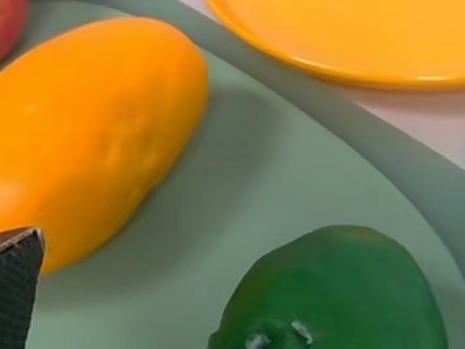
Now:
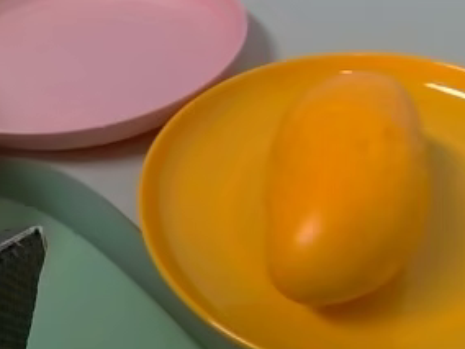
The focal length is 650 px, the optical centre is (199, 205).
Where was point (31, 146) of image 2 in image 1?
out of view
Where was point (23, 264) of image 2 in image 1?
on the gripper
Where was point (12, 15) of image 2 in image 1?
out of view
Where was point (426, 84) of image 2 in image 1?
out of view
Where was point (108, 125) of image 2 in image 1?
out of view
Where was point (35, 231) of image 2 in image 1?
on the gripper
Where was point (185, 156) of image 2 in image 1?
out of view
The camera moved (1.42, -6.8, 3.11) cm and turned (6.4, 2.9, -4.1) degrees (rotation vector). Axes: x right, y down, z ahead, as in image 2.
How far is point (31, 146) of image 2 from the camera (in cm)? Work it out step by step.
Match in image 1: out of view, so can't triangulate
Depth by eye: about 31.9 cm
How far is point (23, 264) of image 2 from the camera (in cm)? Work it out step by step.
Match in image 1: it moves with the camera, so can't triangulate
Depth by eye: about 9.4 cm
